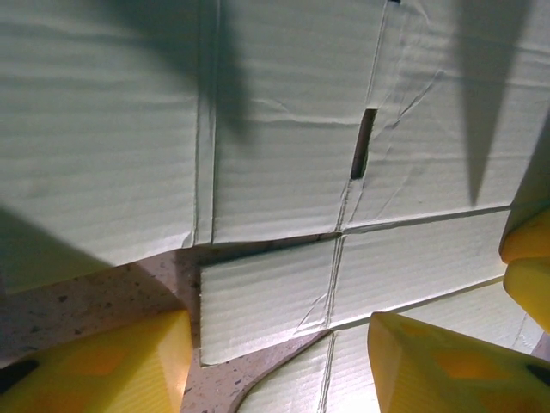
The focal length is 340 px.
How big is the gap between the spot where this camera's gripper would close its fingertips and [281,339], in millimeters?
22

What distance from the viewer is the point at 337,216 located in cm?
10.3

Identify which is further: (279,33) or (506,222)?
(506,222)

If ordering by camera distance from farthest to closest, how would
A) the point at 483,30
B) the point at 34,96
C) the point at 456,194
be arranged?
the point at 456,194 → the point at 483,30 → the point at 34,96

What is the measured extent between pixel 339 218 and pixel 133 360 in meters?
0.067

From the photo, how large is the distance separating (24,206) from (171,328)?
0.040 m

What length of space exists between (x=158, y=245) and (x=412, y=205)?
0.084 metres

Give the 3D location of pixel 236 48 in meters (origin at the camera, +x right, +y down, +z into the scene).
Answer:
(-0.008, -0.034, 0.073)

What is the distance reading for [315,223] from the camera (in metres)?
0.101

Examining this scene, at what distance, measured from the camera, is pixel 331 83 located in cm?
8.6

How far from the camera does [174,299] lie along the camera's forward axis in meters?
0.089

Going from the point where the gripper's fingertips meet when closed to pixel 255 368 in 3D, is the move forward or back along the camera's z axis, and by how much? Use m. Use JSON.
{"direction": "forward", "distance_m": 0.020}

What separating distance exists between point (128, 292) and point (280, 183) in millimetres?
48

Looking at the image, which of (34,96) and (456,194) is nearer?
(34,96)

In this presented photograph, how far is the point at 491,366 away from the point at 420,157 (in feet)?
0.218

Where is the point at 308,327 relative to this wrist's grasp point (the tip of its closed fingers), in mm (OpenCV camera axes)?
(11, 8, 23)

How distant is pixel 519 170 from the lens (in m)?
0.138

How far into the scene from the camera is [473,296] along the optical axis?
0.525 ft

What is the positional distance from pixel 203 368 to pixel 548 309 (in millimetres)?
126

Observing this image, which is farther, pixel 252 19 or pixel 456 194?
pixel 456 194

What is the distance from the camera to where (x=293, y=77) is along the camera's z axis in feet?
0.266

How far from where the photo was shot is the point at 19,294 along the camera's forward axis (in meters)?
0.072

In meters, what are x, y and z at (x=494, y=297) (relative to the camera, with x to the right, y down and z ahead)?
(0.113, 0.047, 0.170)

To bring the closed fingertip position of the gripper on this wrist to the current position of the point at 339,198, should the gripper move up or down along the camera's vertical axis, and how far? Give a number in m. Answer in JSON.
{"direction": "up", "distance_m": 0.037}

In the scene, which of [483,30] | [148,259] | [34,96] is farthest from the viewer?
[483,30]

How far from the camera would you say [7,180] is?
0.064 meters

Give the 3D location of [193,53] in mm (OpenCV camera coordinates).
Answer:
(-17, -32, 70)
